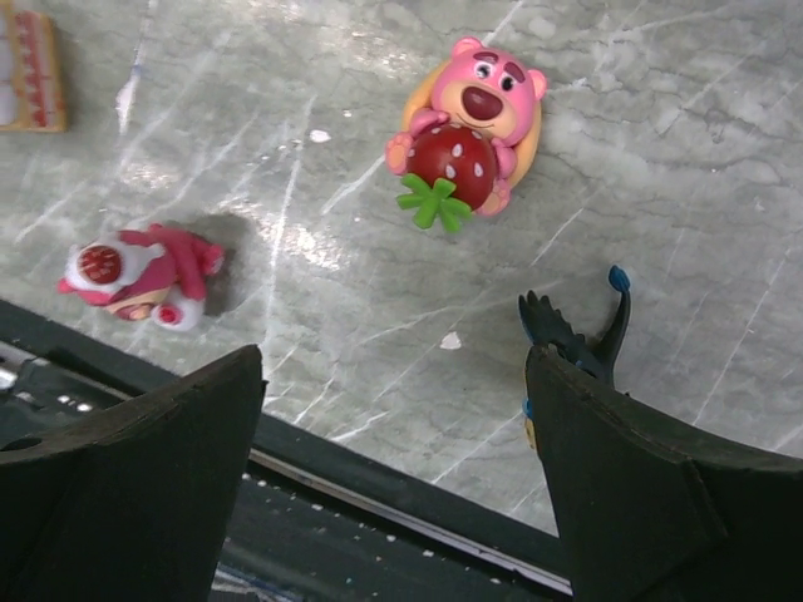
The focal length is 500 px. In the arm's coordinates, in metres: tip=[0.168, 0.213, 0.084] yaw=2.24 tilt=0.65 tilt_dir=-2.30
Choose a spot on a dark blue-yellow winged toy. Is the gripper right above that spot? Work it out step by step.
Dark blue-yellow winged toy: at (545, 325)
Going straight down, the gripper lands at: (422, 301)
Offset right in the picture: about 0.052 m
Offset up in the picture: about -0.003 m
Picture right, in the arm's axes = (cos(yaw), sin(yaw)) = (cos(2.24), sin(2.24)) = (-0.620, 0.784)
Picture up, in the arm's axes = (-sin(yaw), cos(yaw)) = (-0.784, -0.620)
Move = offset right * picture right + offset up * picture up = 0.052 * (-0.620, 0.784) + (-0.003) * (-0.784, -0.620) = (-0.030, 0.043) m
Goal = tip + move = (0.168, 0.213) + (-0.030, 0.043) = (0.138, 0.256) m
Length of the move = sqrt((-0.030)^2 + 0.043^2) = 0.052 m
Lined up (within 0.02 m)? 0.052 >= 0.02, so no
